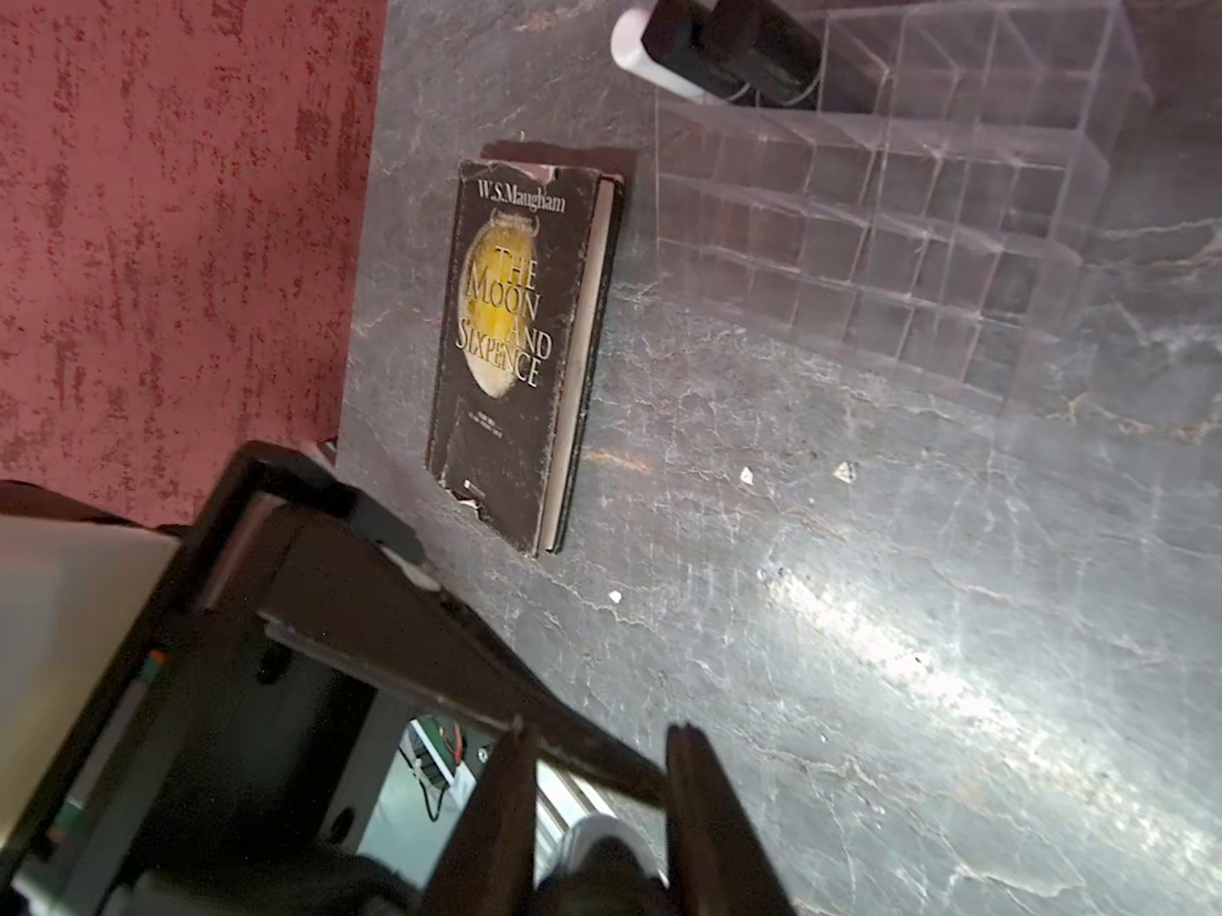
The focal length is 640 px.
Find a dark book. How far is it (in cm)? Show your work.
Location: (532, 214)
Opposite edges: (499, 533), (543, 165)
Size in pixels = sqrt((543 - 499)^2 + (533 - 165)^2) = 371 px
True size ≈ 21.6 cm
Distance = focal length * true size / size in pixels = 640 * 21.6 / 371 = 37.3 cm
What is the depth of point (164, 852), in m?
0.109
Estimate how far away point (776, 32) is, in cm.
18.3
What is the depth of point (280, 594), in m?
0.121
